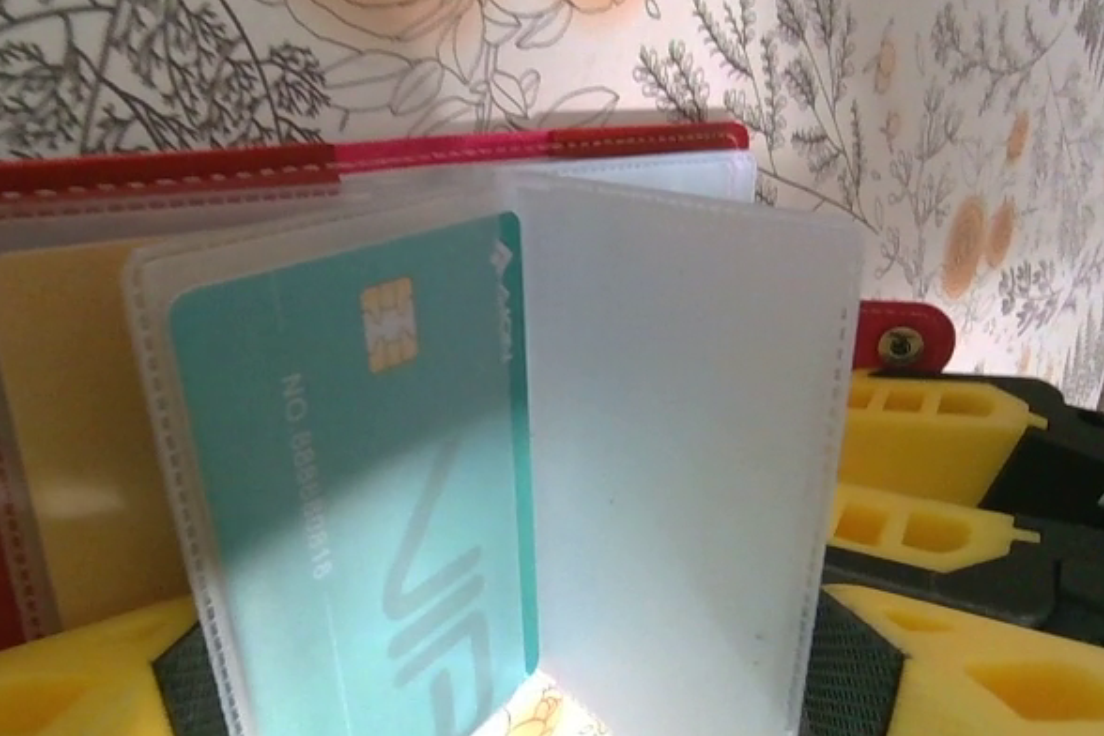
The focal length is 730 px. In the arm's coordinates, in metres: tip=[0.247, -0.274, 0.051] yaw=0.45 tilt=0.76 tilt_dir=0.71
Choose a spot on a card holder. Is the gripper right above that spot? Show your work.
Card holder: at (671, 325)
Spot straight below the gripper: (437, 563)
Offset right in the image: about 0.018 m
Offset up in the image: about 0.037 m
Image right, in the arm's axes = (cos(yaw), sin(yaw)) = (cos(0.45), sin(0.45)) = (0.900, 0.435)
Image up, in the arm's axes = (-sin(yaw), cos(yaw)) = (-0.435, 0.900)
Move = offset right * image right + offset up * image up = 0.018 * (0.900, 0.435) + 0.037 * (-0.435, 0.900) = (0.000, 0.041) m
Target = tip + move = (0.247, -0.274) + (0.000, 0.041) = (0.247, -0.233) m
Distance to move = sqrt(0.000^2 + 0.041^2) = 0.041 m
Lined up (within 0.02 m)? 0.041 >= 0.02, so no
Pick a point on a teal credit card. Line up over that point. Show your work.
Teal credit card: at (353, 389)
Spot straight below the gripper: (437, 563)
Offset right in the image: about -0.013 m
Offset up in the image: about 0.031 m
Image right, in the arm's axes = (cos(yaw), sin(yaw)) = (cos(0.45), sin(0.45)) = (0.900, 0.435)
Image up, in the arm's axes = (-sin(yaw), cos(yaw)) = (-0.435, 0.900)
Move = offset right * image right + offset up * image up = -0.013 * (0.900, 0.435) + 0.031 * (-0.435, 0.900) = (-0.025, 0.022) m
Target = tip + move = (0.247, -0.274) + (-0.025, 0.022) = (0.222, -0.252) m
Distance to move = sqrt((-0.025)^2 + 0.022^2) = 0.033 m
Lined up already (within 0.02 m)? 0.033 >= 0.02, so no
